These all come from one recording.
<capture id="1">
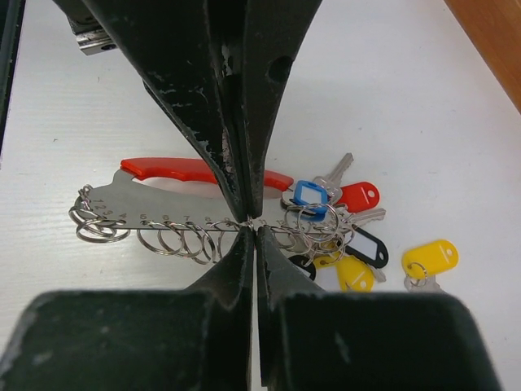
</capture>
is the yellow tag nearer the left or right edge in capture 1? right
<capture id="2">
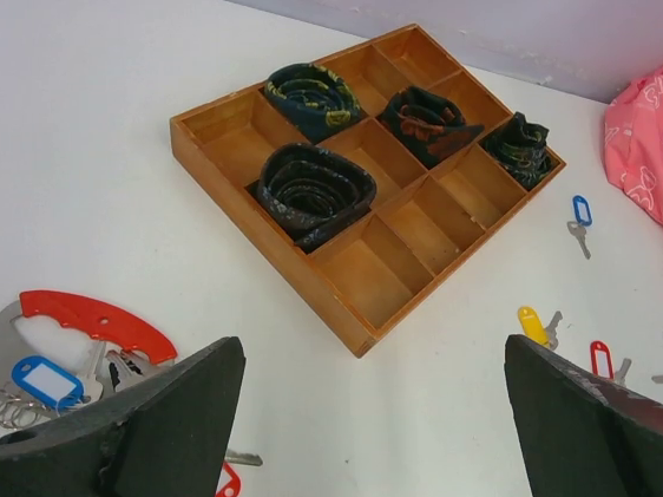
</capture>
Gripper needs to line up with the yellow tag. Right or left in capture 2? right
